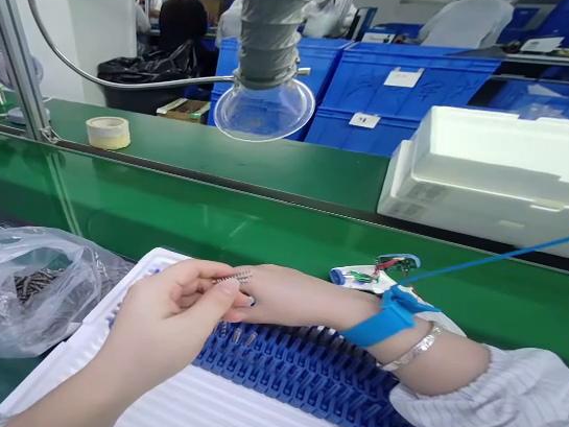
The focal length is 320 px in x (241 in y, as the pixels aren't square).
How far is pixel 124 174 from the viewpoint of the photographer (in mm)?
816

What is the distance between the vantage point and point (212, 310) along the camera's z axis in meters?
0.179

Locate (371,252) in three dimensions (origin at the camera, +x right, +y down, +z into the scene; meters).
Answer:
(0.167, 0.116, 0.808)

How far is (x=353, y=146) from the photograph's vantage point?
196.5 centimetres

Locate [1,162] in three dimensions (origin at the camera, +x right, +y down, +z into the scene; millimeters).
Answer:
(-1437, -396, 1367)

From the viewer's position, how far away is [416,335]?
9.69 inches

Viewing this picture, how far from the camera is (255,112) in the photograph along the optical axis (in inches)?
25.62

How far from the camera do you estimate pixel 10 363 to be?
0.773 ft

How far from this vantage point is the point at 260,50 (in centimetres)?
49.2

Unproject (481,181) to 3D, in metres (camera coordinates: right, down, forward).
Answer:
(0.256, -0.052, 0.622)

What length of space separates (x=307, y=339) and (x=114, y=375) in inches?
8.79

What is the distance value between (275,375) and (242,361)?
0.103 ft

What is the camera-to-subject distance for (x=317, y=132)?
1937mm

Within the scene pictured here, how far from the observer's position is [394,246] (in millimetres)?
800

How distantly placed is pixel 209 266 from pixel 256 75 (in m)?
0.467
